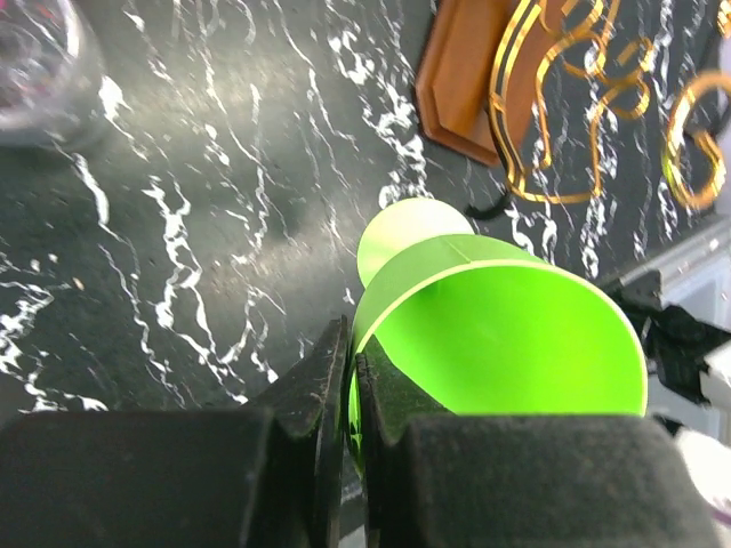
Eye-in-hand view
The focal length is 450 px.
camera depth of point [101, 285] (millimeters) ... 327
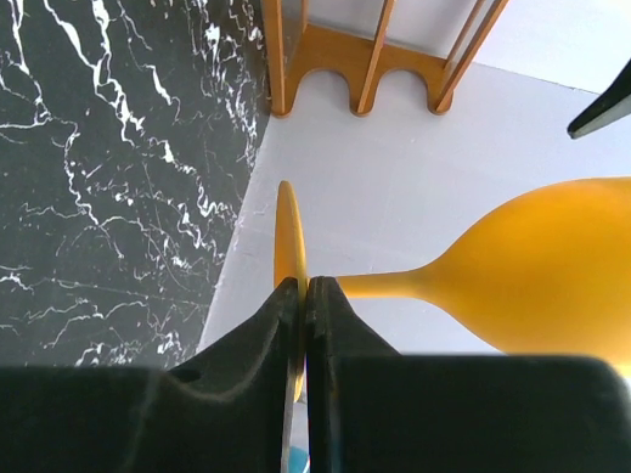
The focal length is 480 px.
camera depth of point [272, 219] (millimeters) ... 807
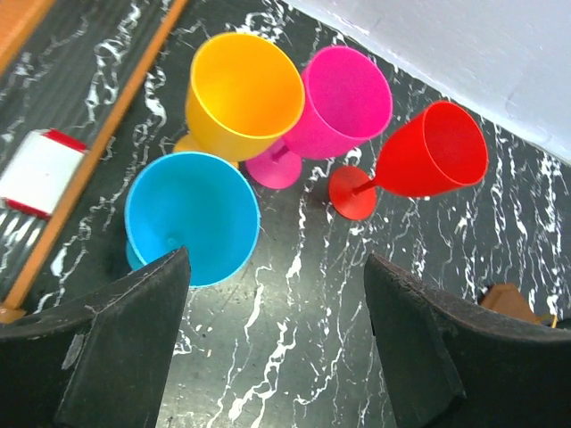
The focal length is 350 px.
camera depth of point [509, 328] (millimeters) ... 70
